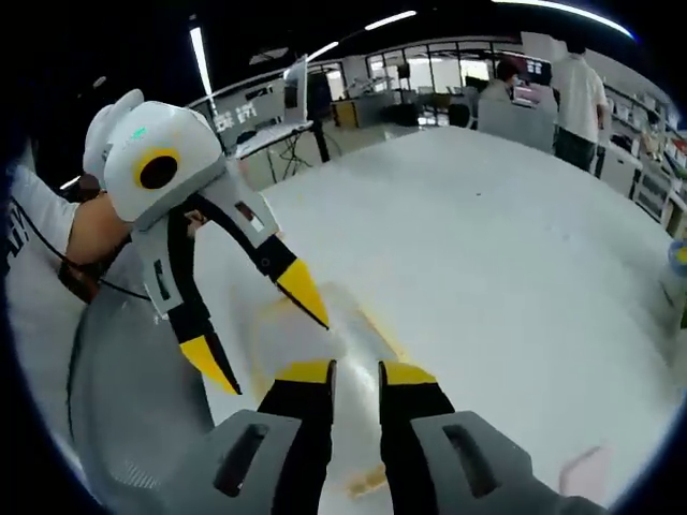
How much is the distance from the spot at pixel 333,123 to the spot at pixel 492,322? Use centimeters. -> 549.7 cm
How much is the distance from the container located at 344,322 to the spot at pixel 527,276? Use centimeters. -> 26.0 cm
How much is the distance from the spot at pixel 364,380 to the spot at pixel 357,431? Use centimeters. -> 5.6 cm
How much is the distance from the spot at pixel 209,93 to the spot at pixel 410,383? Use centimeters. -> 578.9 cm
